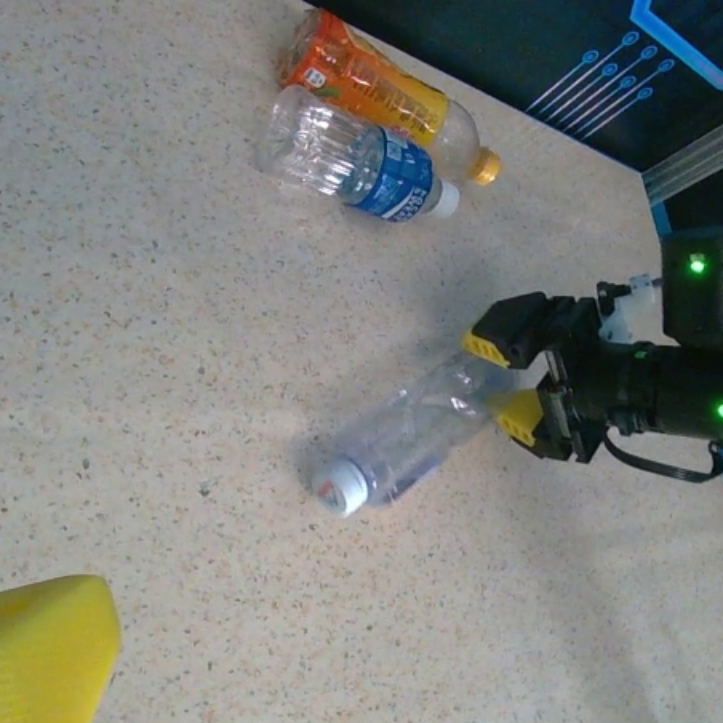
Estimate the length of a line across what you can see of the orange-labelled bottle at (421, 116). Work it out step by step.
True size ~ 20.4 cm
Edge pixels: (293, 42), (499, 161)
Apparent size = sqrt((499 - 293)**2 + (161 - 42)**2) = 238 px
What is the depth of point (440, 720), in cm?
40.5
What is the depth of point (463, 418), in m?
0.49
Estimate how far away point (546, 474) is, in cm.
54.7
